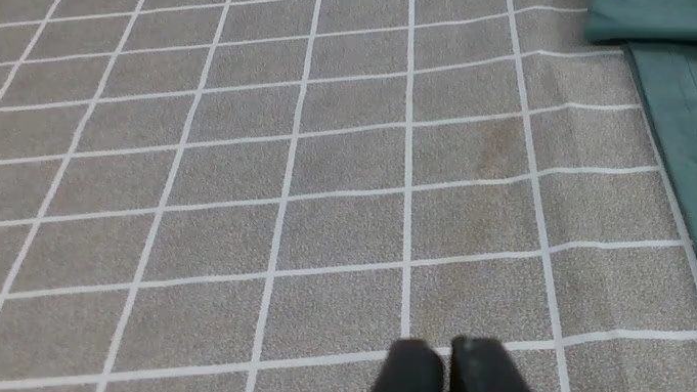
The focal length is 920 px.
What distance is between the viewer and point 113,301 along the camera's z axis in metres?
0.329

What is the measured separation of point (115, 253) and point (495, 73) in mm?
173

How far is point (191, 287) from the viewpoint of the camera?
328 mm

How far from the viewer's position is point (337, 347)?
296 mm

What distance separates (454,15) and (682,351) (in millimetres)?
219

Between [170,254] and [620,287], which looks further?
[170,254]

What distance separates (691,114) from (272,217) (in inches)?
6.58

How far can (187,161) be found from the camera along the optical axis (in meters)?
0.384

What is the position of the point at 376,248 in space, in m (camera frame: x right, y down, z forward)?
(0.010, 0.019, 0.328)

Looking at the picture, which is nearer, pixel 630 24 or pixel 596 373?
pixel 596 373

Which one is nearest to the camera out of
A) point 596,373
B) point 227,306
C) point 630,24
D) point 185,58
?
point 596,373

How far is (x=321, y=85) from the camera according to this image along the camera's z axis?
41.1cm

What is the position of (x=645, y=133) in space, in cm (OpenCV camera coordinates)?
(11.5, -2.4, 35.1)

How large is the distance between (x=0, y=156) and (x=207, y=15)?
126mm

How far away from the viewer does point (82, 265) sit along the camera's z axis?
1.133 feet

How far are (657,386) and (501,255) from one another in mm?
72

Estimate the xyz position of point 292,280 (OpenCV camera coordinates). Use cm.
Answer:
(-1.9, 2.9, 32.2)

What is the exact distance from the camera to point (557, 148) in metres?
0.351

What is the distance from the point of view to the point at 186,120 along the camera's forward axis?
1.333ft

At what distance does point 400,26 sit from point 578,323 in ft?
0.663

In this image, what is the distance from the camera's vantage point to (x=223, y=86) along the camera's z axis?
423 millimetres

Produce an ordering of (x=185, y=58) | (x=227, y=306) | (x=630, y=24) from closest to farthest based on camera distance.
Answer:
(x=227, y=306), (x=630, y=24), (x=185, y=58)

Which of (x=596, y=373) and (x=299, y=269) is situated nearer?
(x=596, y=373)
